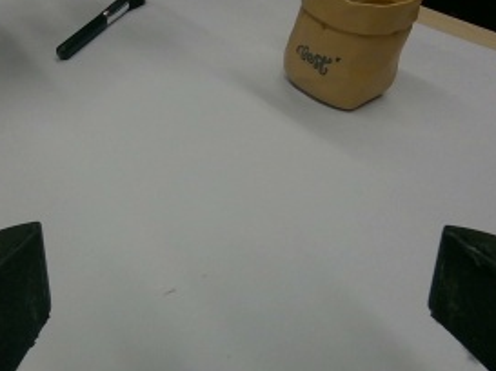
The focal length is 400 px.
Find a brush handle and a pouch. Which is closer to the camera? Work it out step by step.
Brush handle: pixel (97, 26), depth ≈ 37.9 cm
Pouch: pixel (347, 50), depth ≈ 26.2 cm
Comparison: 26.2 < 37.9
Closer: pouch
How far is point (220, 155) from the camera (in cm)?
26.0
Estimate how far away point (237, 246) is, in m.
0.209
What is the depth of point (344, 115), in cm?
29.1
